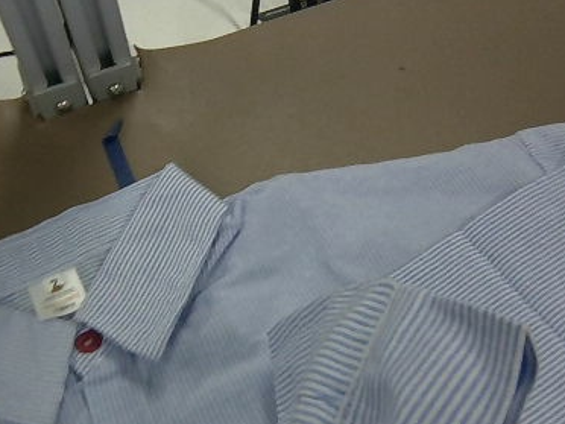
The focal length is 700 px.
Am I right that the surface at (295, 142) is closer to the camera than the surface at (498, 281), or not? True or false?
False.
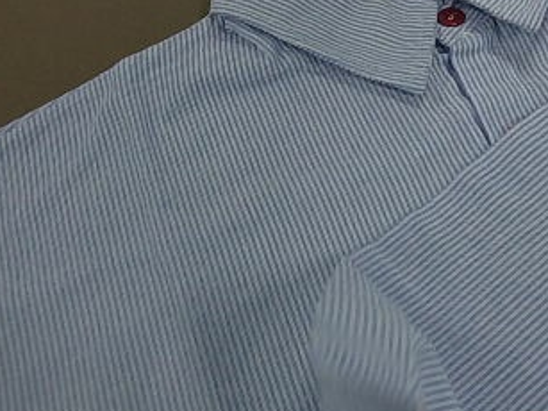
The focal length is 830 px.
Am I right that the surface at (170, 342) is closer to the camera than the surface at (327, 25), or not? True or false?
True.
